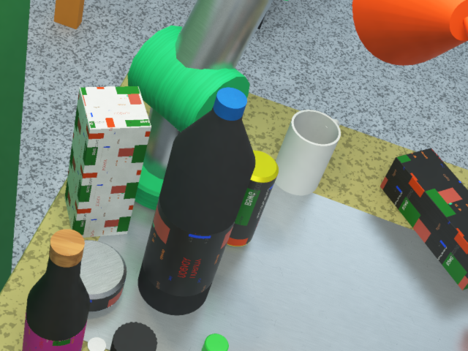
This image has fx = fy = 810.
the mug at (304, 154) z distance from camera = 1098 mm.
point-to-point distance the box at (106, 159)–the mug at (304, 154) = 301 mm.
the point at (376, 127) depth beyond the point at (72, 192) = 1625 mm.
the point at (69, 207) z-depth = 1017 mm.
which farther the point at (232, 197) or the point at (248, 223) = The point at (248, 223).
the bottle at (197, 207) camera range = 827 mm.
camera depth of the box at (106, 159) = 917 mm.
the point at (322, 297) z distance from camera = 1038 mm.
